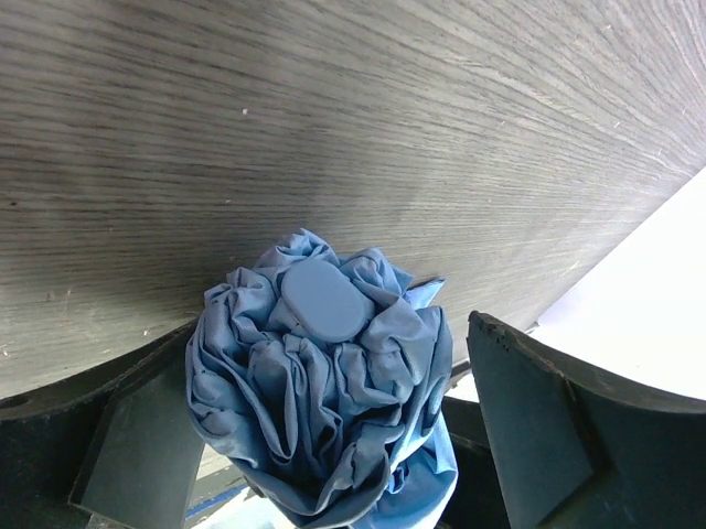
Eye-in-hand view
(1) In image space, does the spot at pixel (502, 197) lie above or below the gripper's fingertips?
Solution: above
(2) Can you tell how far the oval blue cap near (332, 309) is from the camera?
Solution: about 9.2 centimetres
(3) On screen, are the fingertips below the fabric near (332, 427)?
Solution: no
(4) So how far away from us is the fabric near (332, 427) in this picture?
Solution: about 8.6 centimetres
